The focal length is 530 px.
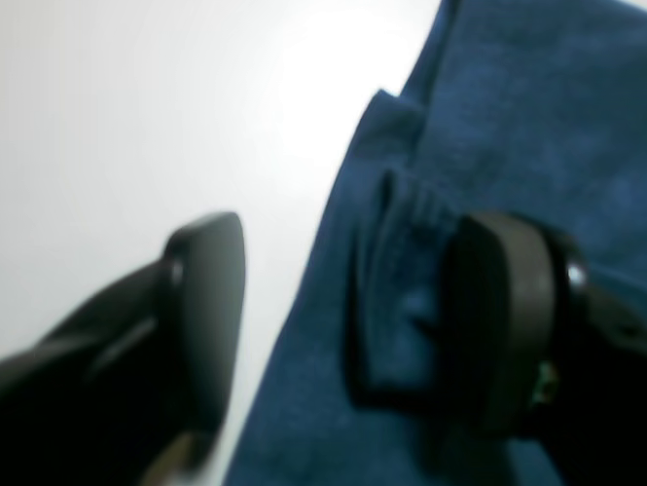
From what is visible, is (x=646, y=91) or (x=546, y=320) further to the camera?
(x=646, y=91)

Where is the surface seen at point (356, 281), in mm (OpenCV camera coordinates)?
(7, 8, 109)

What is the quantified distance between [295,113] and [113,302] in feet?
0.223

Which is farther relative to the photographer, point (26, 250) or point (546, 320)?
point (26, 250)

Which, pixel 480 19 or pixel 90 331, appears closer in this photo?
pixel 90 331

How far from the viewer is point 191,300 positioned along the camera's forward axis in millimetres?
86

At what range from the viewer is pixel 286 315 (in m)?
0.112

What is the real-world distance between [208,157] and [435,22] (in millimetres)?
68

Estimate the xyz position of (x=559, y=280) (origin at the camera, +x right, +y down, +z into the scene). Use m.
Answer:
(0.038, 0.006, 0.083)

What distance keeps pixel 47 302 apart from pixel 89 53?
60 mm

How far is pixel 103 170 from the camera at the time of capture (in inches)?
4.97

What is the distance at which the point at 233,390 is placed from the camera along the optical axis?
107 millimetres

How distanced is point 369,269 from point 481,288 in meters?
0.025

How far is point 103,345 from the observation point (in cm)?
7.4

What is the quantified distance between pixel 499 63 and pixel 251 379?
0.095m

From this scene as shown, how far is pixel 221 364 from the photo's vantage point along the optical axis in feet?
0.325

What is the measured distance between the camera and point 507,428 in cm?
8.7

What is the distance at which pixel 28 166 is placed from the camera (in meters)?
0.126

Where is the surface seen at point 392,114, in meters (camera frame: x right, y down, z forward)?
(0.017, -0.030, 0.128)

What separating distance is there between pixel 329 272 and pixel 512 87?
0.063 meters

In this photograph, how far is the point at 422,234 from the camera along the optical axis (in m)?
0.113
